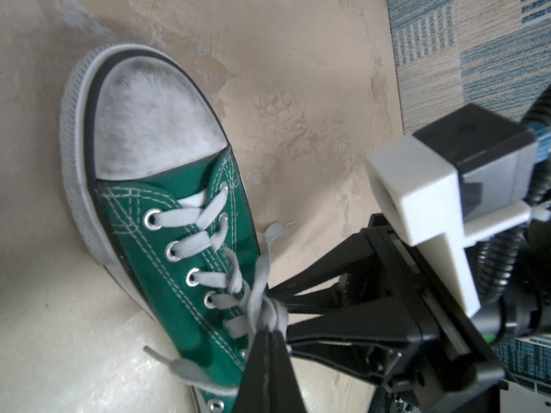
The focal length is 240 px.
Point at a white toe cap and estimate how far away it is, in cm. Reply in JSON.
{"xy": [155, 122], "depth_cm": 10.7}
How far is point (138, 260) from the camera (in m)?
0.106
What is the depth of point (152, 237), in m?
0.108
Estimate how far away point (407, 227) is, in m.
0.087
